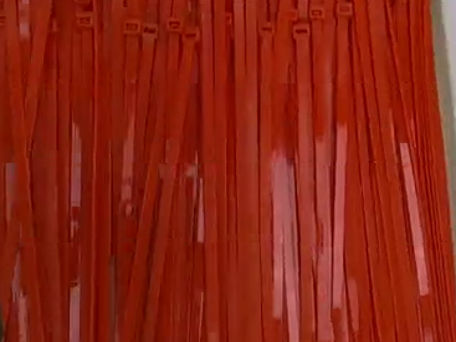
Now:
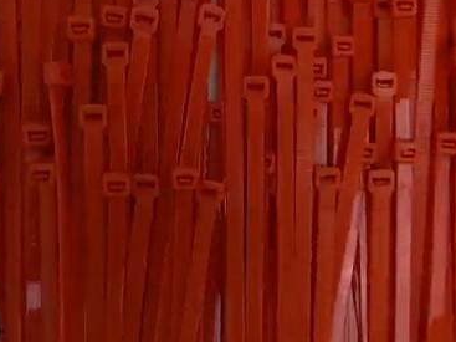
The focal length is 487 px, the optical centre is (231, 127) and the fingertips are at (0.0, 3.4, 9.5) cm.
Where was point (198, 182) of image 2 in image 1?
[182, 28]
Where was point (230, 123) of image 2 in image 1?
out of view
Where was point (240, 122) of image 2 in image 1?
out of view
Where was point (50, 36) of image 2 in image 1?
out of view
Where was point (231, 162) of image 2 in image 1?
[204, 18]
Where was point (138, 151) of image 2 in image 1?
[145, 9]
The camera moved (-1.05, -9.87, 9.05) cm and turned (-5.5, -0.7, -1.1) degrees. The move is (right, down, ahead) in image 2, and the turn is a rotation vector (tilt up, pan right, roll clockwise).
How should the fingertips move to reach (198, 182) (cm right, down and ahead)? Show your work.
Same point in image 1: (182, 28)
Lens distortion: small
Without the rotation = (182, 28) rotated by (5.5, 0.7, 1.1) degrees = (189, -23)
Shift in y = -23 - 182 = -205 px
Pixels from centre = -23 - 127 = -150 px
Depth = (focal length * move down - pixels from centre * move ahead) / shift = (487 * (-9.87) - (-150) * 9.05) / (-205) = (-4806.69 - (-1357.5)) / (-205) = -3449.19 / (-205) = 16.8 cm
Right of the camera = (x - centre x) * depth / focal length = (198 - 231) * 16.8 / 487 = -1.1 cm
Down from the camera = (y - centre y) * depth / focal length = (182 - 127) * 16.8 / 487 = 1.9 cm
Offset = (right, down, depth) - fingertips = (-1.1, 1.9, 16.8) - (0.0, 3.4, 9.5) = (-1.1, -1.5, 7.3) cm
Between the fingers? no
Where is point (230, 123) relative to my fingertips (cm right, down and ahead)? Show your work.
Same point in image 1: out of view, so can't triangulate
Depth by eye ≈ 17.0 cm
Right of the camera = (x - centre x) * depth / focal length = (230 - 231) * 17.0 / 487 = 0.0 cm
Down from the camera = (y - centre y) * depth / focal length = (123 - 127) * 17.0 / 487 = -0.1 cm
Offset = (right, down, depth) - fingertips = (0.0, -0.1, 17.0) - (0.0, 3.4, 9.5) = (0.0, -3.5, 7.5) cm
Between the fingers? no
